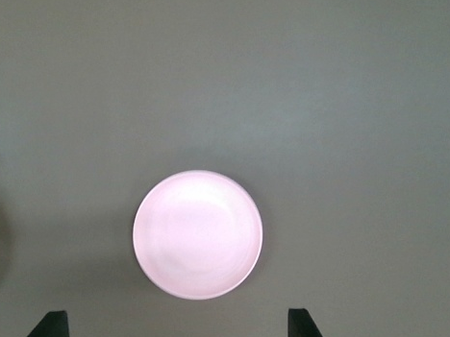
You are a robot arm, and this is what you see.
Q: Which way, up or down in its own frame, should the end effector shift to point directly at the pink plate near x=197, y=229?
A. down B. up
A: A.
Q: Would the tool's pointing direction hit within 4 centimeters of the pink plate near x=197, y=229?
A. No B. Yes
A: A.
